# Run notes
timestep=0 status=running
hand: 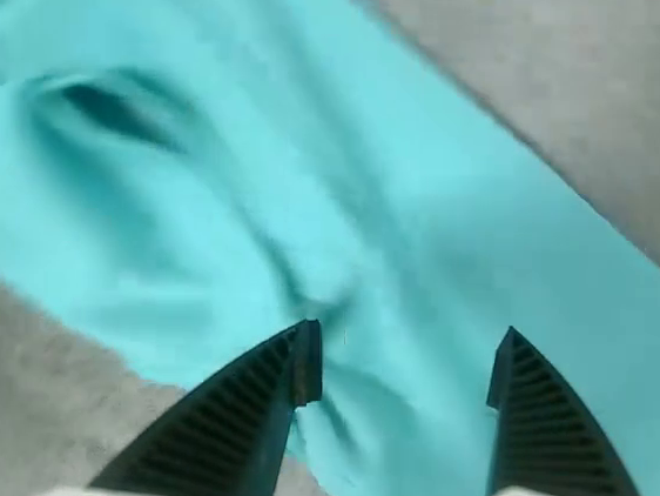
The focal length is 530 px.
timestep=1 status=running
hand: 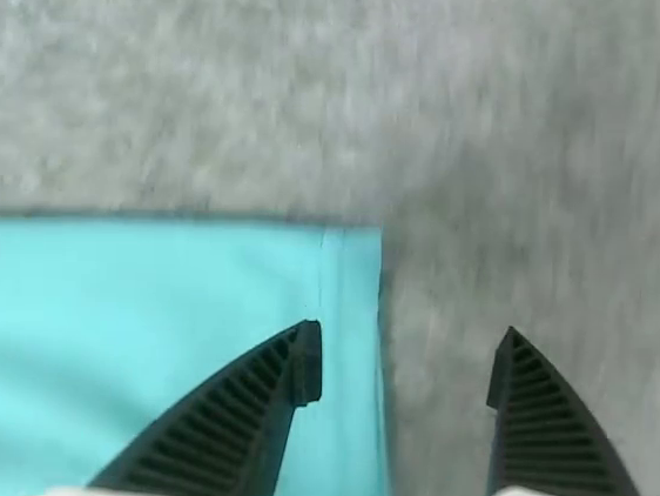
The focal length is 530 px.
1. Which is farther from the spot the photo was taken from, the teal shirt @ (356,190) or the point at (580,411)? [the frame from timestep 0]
teal shirt @ (356,190)
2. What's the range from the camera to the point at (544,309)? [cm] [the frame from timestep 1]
17.8
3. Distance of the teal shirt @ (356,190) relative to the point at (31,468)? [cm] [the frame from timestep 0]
16.8
